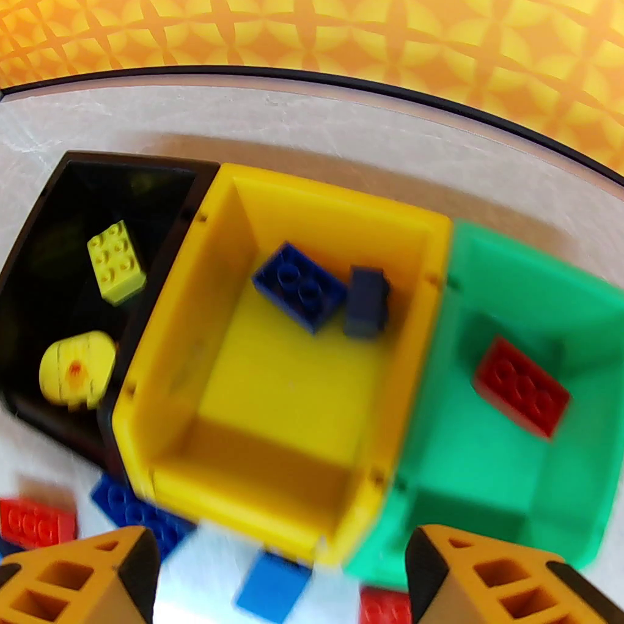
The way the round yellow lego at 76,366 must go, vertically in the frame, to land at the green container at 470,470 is down.
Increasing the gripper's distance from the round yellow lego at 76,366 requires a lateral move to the right.
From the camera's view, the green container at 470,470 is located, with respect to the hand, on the right.
